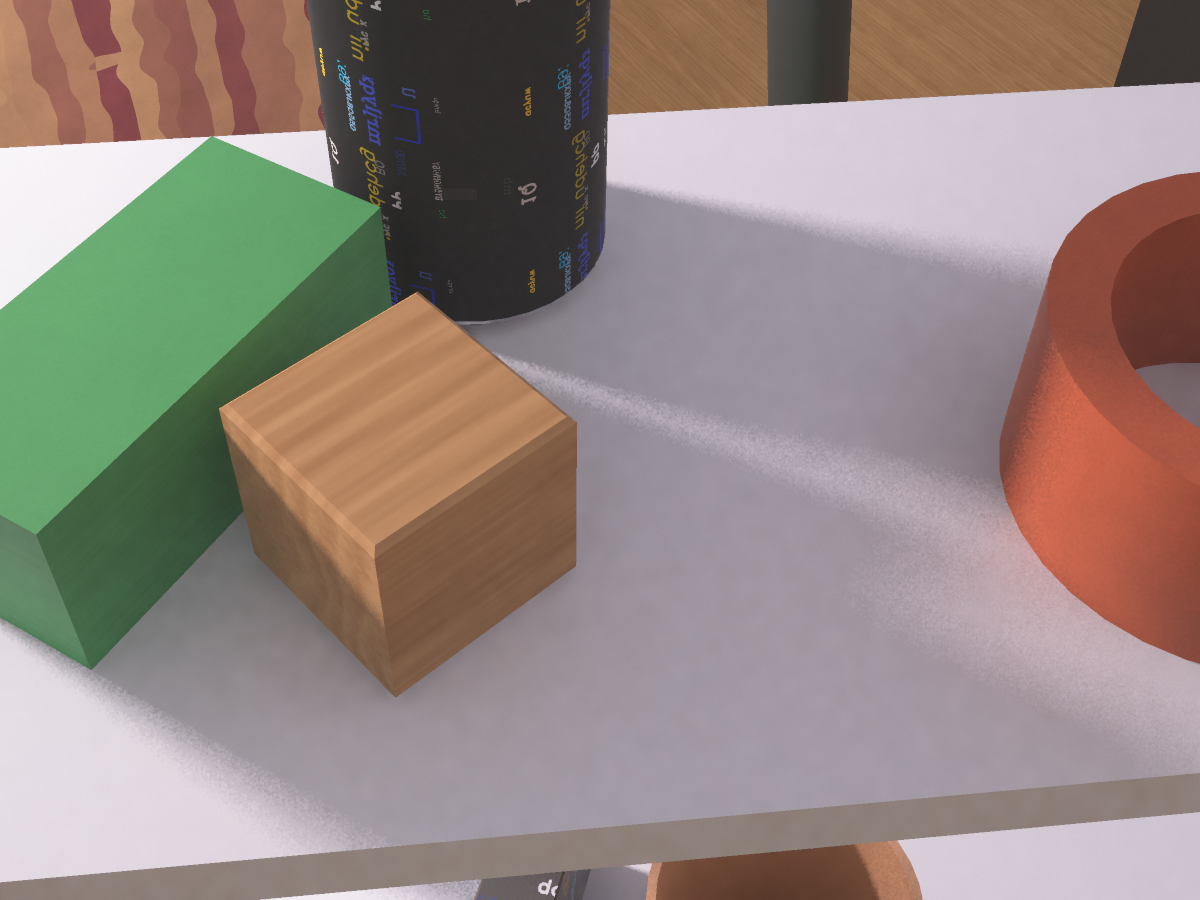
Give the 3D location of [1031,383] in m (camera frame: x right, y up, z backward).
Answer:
(0.090, 0.014, -0.333)

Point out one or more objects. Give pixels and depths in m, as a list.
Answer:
- block (159, 379): 0.312 m

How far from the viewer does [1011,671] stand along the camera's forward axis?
32.3 cm

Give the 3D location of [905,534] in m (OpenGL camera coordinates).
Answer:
(0.066, -0.018, -0.346)

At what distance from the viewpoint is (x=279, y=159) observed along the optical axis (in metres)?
0.426

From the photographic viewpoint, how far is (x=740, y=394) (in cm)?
37.3

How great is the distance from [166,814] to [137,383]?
83mm

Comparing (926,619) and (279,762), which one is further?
(926,619)

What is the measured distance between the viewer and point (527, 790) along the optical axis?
0.304 m

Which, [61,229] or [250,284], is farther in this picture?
[61,229]

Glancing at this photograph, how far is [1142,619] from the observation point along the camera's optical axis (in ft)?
1.066

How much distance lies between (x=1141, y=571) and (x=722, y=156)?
17.0cm

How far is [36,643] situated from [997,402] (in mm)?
218

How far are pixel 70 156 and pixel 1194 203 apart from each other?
28.2cm

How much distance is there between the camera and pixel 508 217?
1.174ft

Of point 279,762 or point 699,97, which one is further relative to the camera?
point 699,97

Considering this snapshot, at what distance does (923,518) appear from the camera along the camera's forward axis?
1.145 feet

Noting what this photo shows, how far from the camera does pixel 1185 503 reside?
0.979 ft
